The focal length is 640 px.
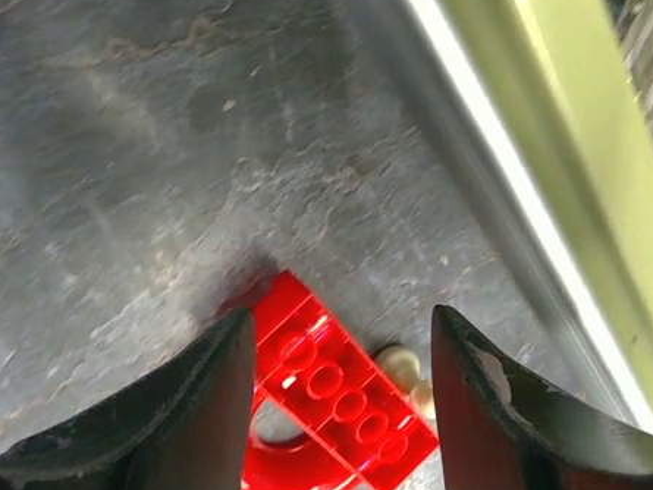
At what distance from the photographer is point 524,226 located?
7.9cm

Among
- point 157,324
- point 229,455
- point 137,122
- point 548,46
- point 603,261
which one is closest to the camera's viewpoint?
point 548,46

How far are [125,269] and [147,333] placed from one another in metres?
0.02

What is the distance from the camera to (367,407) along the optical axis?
22.2 centimetres

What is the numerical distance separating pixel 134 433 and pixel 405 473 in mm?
181

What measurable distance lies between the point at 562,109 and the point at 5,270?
0.15 metres

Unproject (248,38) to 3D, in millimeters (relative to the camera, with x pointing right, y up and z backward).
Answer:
(-22, 59, -181)

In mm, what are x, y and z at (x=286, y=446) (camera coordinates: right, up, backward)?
(-14, -74, -233)

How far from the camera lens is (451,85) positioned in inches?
2.54

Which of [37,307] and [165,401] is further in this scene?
[37,307]

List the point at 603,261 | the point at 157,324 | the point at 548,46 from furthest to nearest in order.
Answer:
the point at 157,324, the point at 603,261, the point at 548,46

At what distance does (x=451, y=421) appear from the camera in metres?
0.12

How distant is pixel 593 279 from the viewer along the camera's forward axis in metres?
0.08

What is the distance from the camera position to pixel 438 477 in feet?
0.95

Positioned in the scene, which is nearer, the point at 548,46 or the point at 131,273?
the point at 548,46

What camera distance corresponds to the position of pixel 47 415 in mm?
186

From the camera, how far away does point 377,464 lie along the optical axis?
0.766 ft

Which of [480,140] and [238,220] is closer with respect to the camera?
[480,140]

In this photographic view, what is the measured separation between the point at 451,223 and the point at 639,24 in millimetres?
146

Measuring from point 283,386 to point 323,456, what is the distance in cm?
4.5

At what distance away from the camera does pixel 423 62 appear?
0.06 m

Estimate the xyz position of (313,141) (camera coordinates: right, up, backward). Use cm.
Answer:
(-0.4, 3.3, -20.3)

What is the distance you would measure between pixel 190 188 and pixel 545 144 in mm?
134
